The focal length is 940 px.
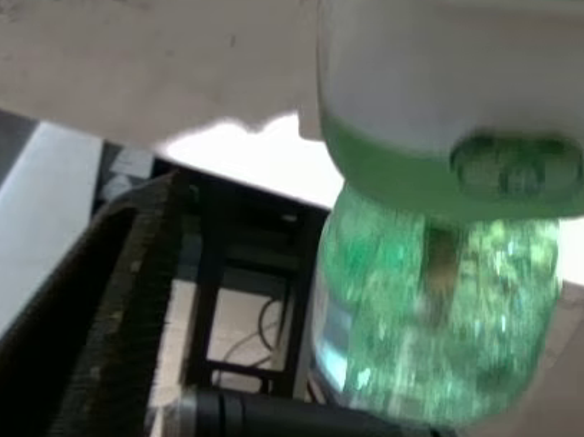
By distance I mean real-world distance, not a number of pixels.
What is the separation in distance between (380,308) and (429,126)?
1.78 inches

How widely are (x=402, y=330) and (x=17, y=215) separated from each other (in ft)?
2.61

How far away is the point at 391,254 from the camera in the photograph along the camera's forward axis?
16.1cm

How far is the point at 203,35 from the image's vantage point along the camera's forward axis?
0.804ft

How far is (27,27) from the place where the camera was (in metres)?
0.24

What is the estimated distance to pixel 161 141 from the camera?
0.27 meters

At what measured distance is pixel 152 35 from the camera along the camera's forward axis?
0.803ft

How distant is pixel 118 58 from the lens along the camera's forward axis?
9.78 inches

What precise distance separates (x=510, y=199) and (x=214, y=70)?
0.14 meters

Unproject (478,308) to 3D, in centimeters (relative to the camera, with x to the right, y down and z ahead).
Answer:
(3.3, 1.6, 16.1)

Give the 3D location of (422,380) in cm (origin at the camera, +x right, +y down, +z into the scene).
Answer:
(2.4, 2.9, 16.8)

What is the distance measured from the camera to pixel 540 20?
12.9 centimetres

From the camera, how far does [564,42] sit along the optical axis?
0.13m

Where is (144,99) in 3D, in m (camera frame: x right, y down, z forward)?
(-0.039, -0.032, 0.257)

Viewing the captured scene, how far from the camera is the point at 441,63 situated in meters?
0.13
